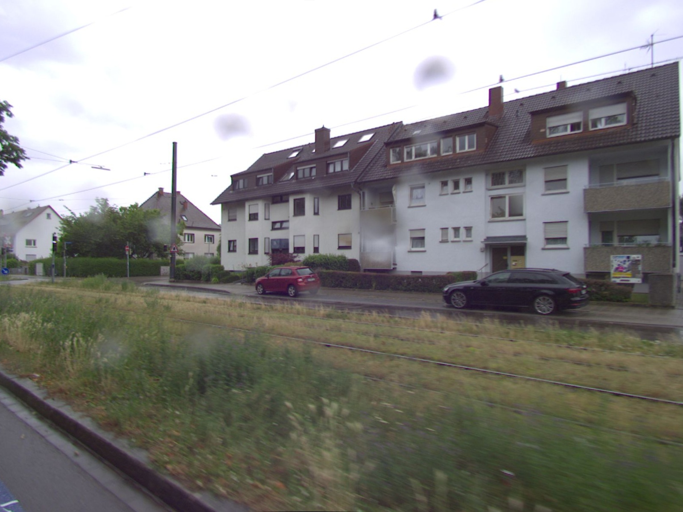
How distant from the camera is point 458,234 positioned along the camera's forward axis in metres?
25.6

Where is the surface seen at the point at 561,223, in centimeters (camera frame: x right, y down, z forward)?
(1101, -158, 2226)

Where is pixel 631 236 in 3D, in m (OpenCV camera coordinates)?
(14.02, -0.94, 21.70)

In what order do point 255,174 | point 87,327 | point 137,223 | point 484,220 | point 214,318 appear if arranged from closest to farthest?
point 87,327
point 214,318
point 484,220
point 255,174
point 137,223

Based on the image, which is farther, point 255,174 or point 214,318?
point 255,174

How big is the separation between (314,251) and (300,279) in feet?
35.5

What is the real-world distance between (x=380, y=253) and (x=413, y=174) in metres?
6.10

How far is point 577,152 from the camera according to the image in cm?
2129

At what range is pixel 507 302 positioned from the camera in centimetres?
1475

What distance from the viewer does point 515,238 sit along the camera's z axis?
23.8 m

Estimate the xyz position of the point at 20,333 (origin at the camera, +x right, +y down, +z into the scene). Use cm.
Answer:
(-518, 121, 654)

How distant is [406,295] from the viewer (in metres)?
21.8

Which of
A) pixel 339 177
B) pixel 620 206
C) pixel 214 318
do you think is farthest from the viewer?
pixel 339 177

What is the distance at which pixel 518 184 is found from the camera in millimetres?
23674

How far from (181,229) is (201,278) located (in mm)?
25287

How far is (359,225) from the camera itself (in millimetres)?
29610

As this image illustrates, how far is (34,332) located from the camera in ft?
22.3

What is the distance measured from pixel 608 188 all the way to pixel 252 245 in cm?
2503

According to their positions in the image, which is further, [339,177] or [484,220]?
[339,177]

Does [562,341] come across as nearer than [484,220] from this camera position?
Yes

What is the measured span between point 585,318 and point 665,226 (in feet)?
36.2

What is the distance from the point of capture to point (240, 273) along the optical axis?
37219 mm

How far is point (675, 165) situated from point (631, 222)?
10.2 feet
